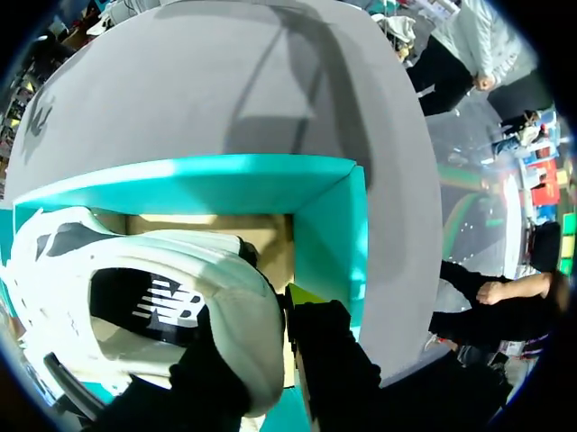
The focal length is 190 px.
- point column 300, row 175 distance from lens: 8.3 centimeters.
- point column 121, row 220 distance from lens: 17.5 centimeters.
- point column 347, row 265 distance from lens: 8.7 centimeters.
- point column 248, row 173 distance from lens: 7.8 centimeters.
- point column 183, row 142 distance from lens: 20.5 centimeters.
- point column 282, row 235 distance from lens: 21.2 centimeters.
